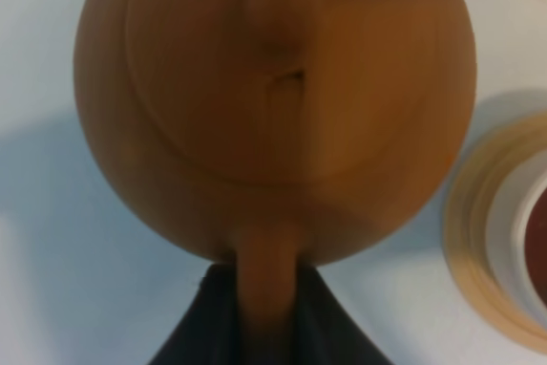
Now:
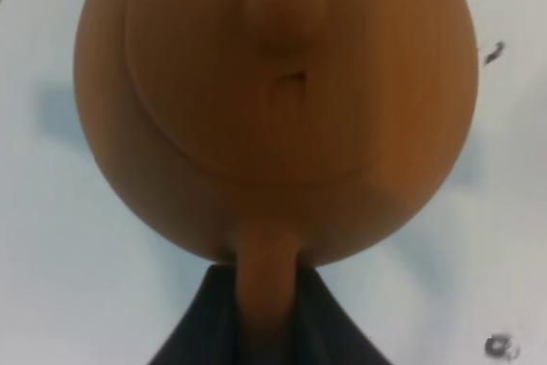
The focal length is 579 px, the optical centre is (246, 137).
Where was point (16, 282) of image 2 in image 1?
out of view
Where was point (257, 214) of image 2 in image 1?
moved
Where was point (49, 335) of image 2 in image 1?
out of view
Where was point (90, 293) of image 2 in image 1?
out of view
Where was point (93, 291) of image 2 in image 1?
out of view
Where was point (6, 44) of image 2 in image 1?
out of view
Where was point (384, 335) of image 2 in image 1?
out of view
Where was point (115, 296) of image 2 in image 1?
out of view
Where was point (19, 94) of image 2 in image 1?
out of view
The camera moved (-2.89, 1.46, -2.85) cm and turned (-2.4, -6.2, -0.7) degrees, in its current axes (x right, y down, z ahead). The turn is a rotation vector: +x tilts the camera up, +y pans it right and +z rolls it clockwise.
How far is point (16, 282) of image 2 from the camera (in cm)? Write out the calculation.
Same point in image 1: out of view, so can't triangulate
Depth ≈ 27.7 cm
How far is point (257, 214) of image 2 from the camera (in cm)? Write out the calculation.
Same point in image 1: it moved, so can't triangulate
Depth ≈ 10.1 cm
